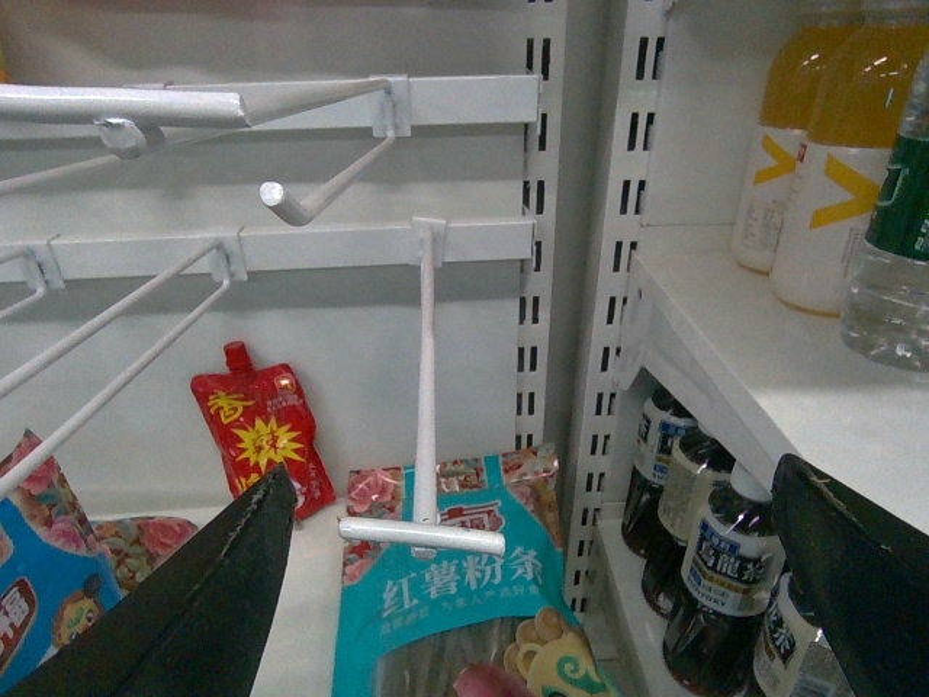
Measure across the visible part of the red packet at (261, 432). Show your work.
True size ≈ 8.6 cm
Endpoints: (219, 449), (311, 413)
Apparent size = √((311 − 219)² + (449 − 413)²) = 99 px
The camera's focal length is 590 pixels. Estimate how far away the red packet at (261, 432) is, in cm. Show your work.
Depth = focal length × true size / apparent size = 590 × 8.6 / 99 = 51.3 cm
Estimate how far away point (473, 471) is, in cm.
55.8
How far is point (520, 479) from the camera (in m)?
0.543
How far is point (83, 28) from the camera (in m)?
0.359
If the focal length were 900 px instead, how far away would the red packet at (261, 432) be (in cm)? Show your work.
Depth = focal length × true size / apparent size = 900 × 8.6 / 99 = 78.2 cm
